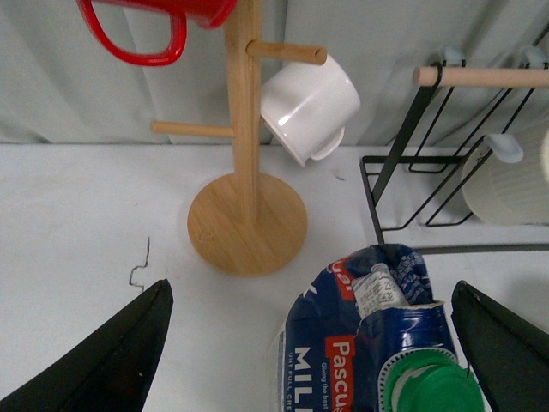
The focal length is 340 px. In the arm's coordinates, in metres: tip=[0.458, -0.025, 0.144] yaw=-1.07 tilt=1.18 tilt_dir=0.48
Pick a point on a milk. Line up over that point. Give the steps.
Milk: at (368, 342)
Spot straight below the gripper: (274, 374)
Offset right in the image ≈ 0.028 m
Offset up in the image ≈ -0.007 m, ignoring height (the point only appears above the landing spot because of the viewpoint)
Image right, in the arm's axes = (cos(yaw), sin(yaw)) = (cos(-1.07), sin(-1.07)) = (0.480, -0.877)
Image up, in the arm's axes = (-sin(yaw), cos(yaw)) = (0.877, 0.480)
Move = offset right * image right + offset up * image up = 0.028 * (0.480, -0.877) + (-0.007) * (0.877, 0.480) = (0.007, -0.028) m
New position = tip + move = (0.458, -0.025) + (0.007, -0.028) = (0.465, -0.053) m
Length of the move = sqrt(0.007^2 + (-0.028)^2) = 0.029 m
Lined up before the move (within 0.02 m)? 0.029 >= 0.02, so no
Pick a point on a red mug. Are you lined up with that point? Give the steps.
Red mug: at (178, 34)
Spot straight below the gripper: (274, 374)
Offset right in the image ≈ -0.056 m
Offset up in the image ≈ 0.118 m
Image right, in the arm's axes = (cos(yaw), sin(yaw)) = (cos(-1.07), sin(-1.07)) = (0.480, -0.877)
Image up, in the arm's axes = (-sin(yaw), cos(yaw)) = (0.877, 0.480)
Move = offset right * image right + offset up * image up = -0.056 * (0.480, -0.877) + 0.118 * (0.877, 0.480) = (0.077, 0.106) m
New position = tip + move = (0.458, -0.025) + (0.077, 0.106) = (0.535, 0.081) m
Length of the move = sqrt(0.077^2 + 0.106^2) = 0.131 m
Lined up (within 0.02 m)? 0.131 >= 0.02, so no
